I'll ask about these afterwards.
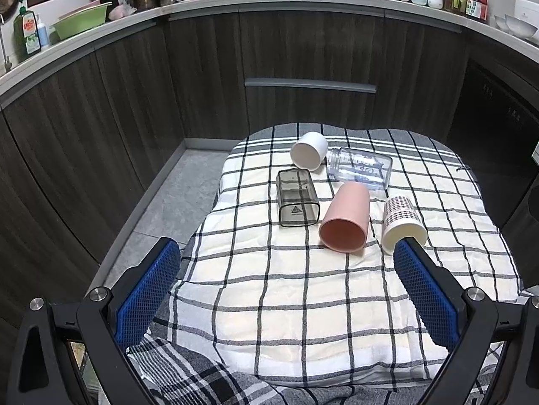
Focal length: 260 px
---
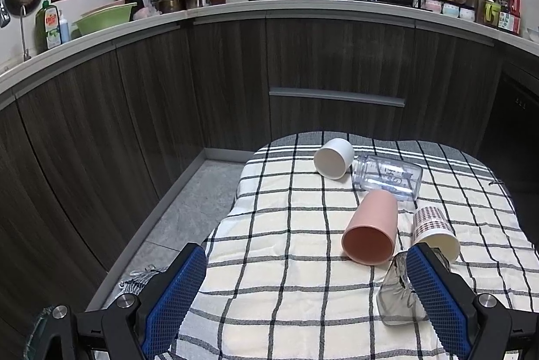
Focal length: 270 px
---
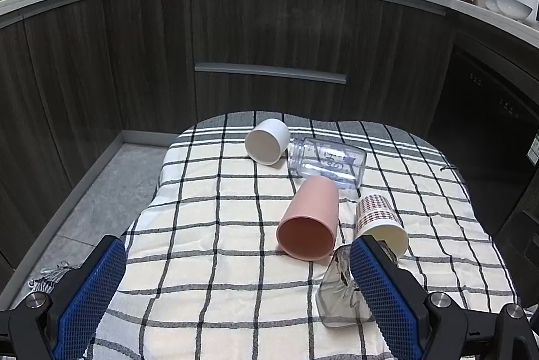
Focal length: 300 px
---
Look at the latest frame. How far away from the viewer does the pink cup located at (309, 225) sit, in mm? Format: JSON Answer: {"value_mm": 353}
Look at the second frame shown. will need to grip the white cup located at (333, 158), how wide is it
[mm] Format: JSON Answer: {"value_mm": 82}
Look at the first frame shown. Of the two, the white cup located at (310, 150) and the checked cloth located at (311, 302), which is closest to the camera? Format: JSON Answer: {"value": "checked cloth"}
